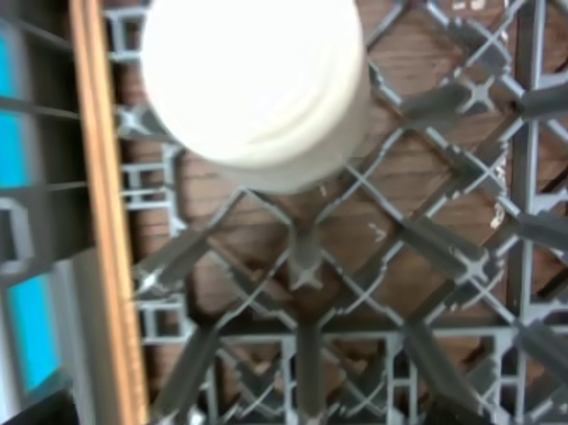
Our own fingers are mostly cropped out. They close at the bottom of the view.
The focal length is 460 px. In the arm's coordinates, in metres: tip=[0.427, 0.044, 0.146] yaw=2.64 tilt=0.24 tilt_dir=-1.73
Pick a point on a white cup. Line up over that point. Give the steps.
White cup: pixel (253, 84)
Spot straight below the gripper: (272, 265)
Gap right in the image ≈ -0.001 m
Gap up in the image ≈ 0.071 m
Image right, in the arm's axes = (cos(yaw), sin(yaw)) = (cos(2.64), sin(2.64)) = (-0.877, 0.481)
Image up, in the arm's axes = (-sin(yaw), cos(yaw)) = (-0.481, -0.877)
Move = gap right × image right + gap up × image up = -0.001 × (-0.877, 0.481) + 0.071 × (-0.481, -0.877) = (-0.033, -0.063) m
New position = tip + move = (0.427, 0.044) + (-0.033, -0.063) = (0.394, -0.019) m
Distance to move = √((-0.033)² + (-0.063)²) = 0.071 m
Lined up before the move (within 0.02 m)? 0.071 ≥ 0.02, so no
